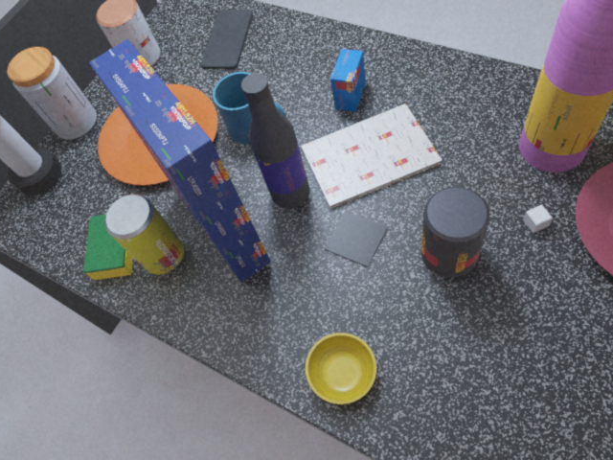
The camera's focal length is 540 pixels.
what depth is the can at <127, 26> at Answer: Approximately 900 millimetres
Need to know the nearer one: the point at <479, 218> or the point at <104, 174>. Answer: The point at <479, 218>
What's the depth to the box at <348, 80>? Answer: Approximately 806 millimetres
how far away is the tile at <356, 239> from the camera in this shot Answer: Approximately 754 millimetres
